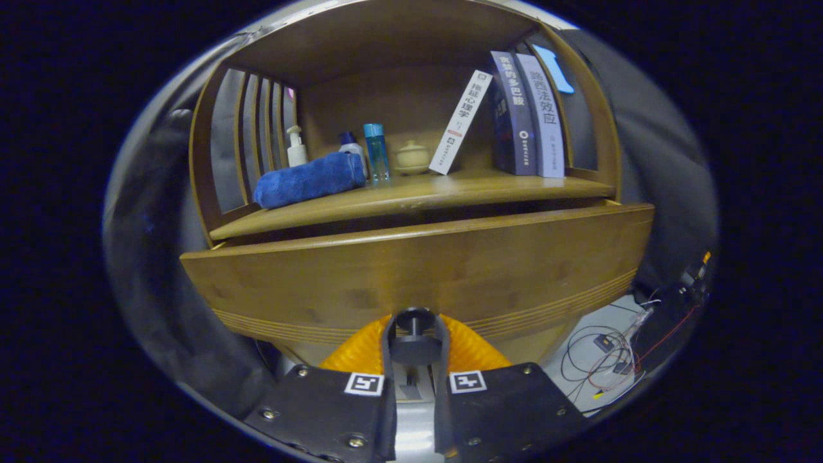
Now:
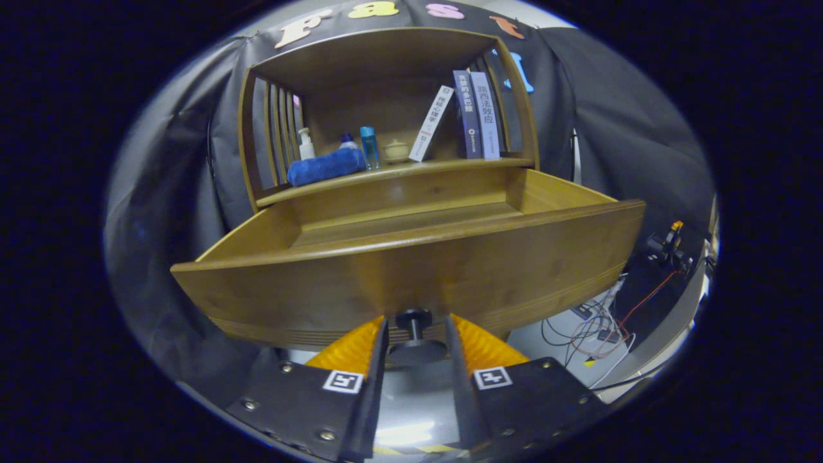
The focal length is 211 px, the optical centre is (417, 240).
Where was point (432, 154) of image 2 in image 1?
[460, 164]
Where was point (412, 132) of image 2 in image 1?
[435, 132]
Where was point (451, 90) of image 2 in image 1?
[489, 76]
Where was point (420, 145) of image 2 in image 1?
[445, 151]
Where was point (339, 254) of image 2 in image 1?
moved
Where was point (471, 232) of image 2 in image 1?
moved
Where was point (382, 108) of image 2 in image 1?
[396, 101]
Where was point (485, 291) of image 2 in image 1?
moved
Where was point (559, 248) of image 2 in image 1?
moved
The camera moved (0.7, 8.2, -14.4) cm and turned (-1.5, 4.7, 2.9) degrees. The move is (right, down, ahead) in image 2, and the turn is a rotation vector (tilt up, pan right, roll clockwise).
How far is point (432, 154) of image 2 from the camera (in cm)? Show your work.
In image 1: (460, 164)
Lens distortion: too large to triangulate
Estimated depth: about 61.2 cm
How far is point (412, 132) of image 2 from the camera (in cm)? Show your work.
In image 1: (435, 132)
Lens distortion: too large to triangulate
Estimated depth: about 58.5 cm
